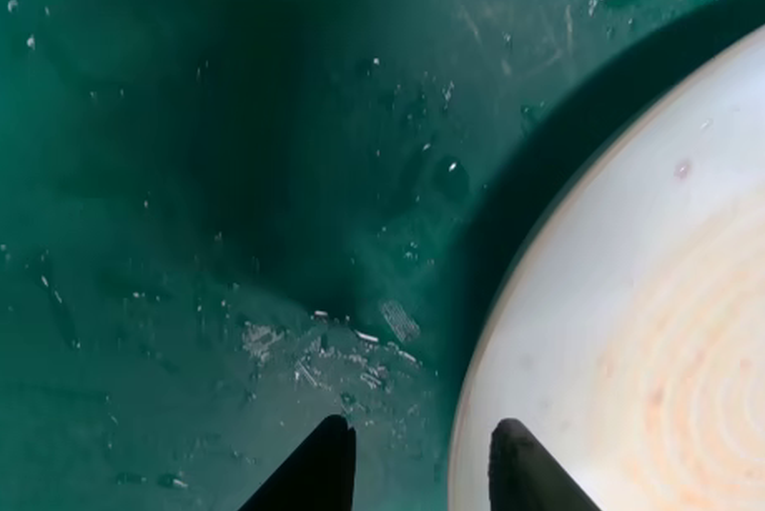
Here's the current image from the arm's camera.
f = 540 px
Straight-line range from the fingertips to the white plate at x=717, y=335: 8 centimeters.
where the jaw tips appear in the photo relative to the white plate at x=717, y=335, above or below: Below.
